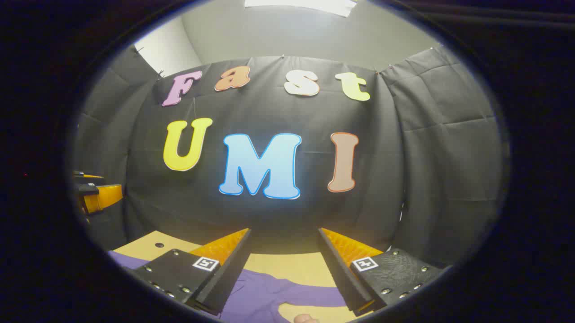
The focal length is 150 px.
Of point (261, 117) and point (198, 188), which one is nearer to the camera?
point (198, 188)

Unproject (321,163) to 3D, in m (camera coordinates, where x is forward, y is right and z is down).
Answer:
(0.651, 0.153, -0.006)

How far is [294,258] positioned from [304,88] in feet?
3.33

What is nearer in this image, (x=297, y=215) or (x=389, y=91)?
(x=297, y=215)

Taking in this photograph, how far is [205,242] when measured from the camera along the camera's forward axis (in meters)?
0.55

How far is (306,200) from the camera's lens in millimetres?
621

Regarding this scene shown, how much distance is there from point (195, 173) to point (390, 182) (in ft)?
3.26

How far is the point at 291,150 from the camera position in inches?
24.84

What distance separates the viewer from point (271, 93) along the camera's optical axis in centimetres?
68.9

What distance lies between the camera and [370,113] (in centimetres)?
73.1

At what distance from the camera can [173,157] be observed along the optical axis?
1.915 ft

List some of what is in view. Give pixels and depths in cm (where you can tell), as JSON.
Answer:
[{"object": "sleeve", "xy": [310, 296]}, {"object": "shirt", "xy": [265, 291]}, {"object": "counter", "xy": [287, 265], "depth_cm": 49.8}]

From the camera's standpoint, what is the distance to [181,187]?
56.5 cm

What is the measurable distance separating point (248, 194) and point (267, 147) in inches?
9.69

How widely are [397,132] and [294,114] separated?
637 mm

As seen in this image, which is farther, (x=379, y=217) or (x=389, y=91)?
(x=389, y=91)

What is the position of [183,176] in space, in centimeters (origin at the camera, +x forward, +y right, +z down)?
(57.3, -51.8, 6.4)

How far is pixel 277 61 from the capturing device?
0.75 m
